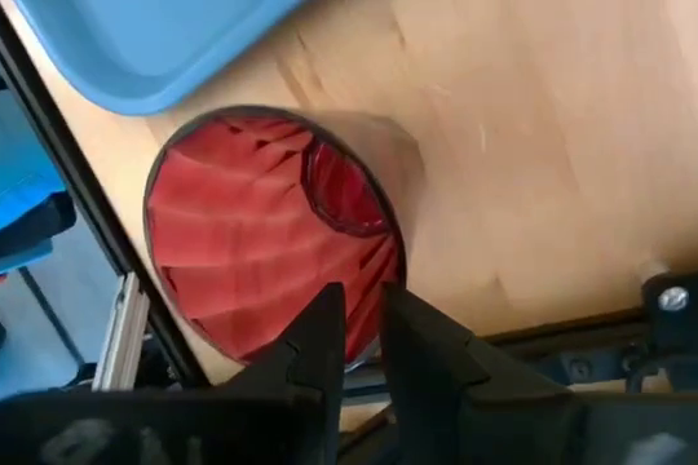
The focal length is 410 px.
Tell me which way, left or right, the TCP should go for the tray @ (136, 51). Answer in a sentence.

The tray @ (136, 51) lies to the gripper's left.

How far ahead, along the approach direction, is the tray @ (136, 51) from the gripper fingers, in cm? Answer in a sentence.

The remaining forward travel before the fingers are even with the tray @ (136, 51) is 16.2 centimeters.

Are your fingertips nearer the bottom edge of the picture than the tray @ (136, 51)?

Yes.

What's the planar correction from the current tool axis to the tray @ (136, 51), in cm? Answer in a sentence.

To line the gripper up with the tray @ (136, 51) in its own frame, it should move 12.2 centimeters left and 7.1 centimeters up.

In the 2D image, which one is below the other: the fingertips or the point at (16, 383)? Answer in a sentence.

The point at (16, 383) appears below the fingertips in the 2D image.

